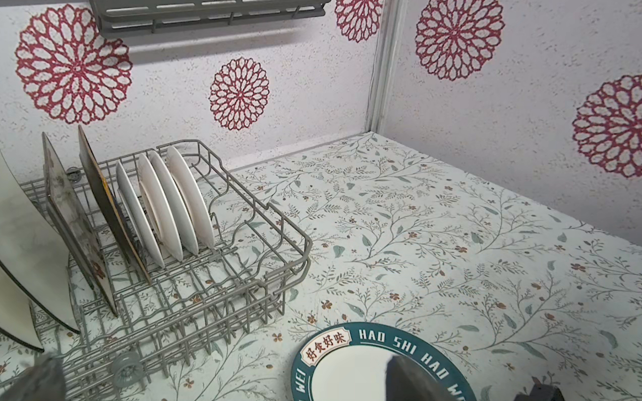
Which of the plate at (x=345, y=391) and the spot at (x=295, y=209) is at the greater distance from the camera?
spot at (x=295, y=209)
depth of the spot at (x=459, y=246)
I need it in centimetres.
68.7
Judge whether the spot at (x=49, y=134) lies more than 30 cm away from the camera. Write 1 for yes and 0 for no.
1
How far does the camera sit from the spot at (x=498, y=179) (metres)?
0.948
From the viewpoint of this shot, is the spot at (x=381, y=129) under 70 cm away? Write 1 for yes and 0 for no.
0
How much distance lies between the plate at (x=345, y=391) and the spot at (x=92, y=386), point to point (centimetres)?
29.7
